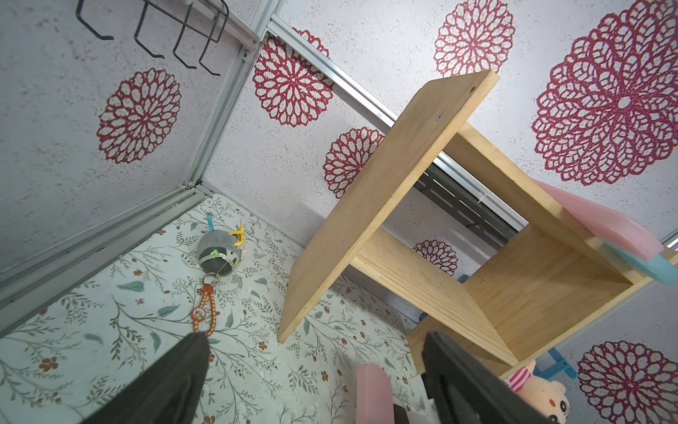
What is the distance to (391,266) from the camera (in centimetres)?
41.9

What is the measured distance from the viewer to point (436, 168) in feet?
1.916

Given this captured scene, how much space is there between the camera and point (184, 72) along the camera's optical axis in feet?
1.311

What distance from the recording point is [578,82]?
54.8 cm

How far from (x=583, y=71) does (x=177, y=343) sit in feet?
2.817

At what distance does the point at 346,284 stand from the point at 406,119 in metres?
0.428

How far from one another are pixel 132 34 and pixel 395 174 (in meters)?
0.368

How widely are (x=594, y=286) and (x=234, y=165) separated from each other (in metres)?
0.810

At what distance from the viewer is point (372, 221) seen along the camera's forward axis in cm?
33.1

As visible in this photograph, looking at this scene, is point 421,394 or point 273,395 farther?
point 421,394

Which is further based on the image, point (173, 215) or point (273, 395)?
point (173, 215)

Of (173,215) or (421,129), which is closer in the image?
(421,129)

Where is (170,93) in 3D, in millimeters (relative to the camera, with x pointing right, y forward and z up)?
(-256, 399, 184)

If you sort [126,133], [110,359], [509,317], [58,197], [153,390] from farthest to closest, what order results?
1. [509,317]
2. [126,133]
3. [58,197]
4. [110,359]
5. [153,390]

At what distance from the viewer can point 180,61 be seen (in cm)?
37.5

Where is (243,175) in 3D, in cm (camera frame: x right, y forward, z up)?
(-23.7, 70.9, 9.7)

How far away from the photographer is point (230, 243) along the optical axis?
43.6cm

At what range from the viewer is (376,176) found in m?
0.422

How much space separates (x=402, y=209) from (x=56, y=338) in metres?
0.705

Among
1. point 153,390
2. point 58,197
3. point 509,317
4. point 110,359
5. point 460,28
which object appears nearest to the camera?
point 153,390

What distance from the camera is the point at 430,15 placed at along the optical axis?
531 mm

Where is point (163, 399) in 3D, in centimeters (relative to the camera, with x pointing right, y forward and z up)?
(-4.6, 6.9, -5.1)

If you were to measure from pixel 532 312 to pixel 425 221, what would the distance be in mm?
316
